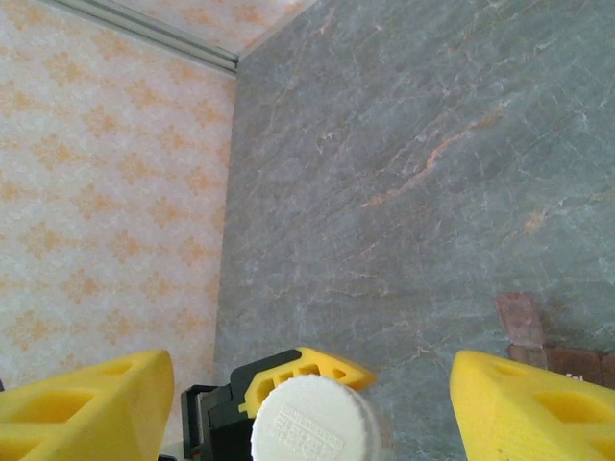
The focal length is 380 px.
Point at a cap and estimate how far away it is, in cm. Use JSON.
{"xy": [317, 423], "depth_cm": 12.7}
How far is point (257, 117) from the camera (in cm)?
65.4
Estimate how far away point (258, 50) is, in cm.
67.9
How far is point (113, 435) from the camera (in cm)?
6.7
